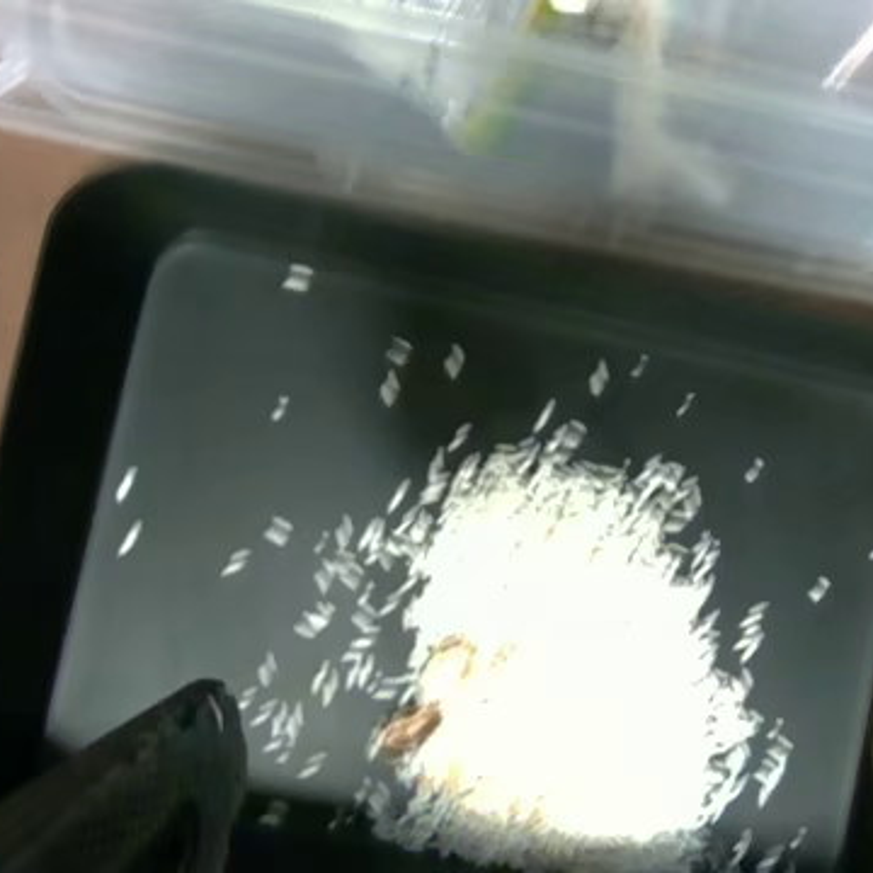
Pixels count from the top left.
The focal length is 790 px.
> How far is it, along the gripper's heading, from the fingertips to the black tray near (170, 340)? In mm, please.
about 151 millimeters
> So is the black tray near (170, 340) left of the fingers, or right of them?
left
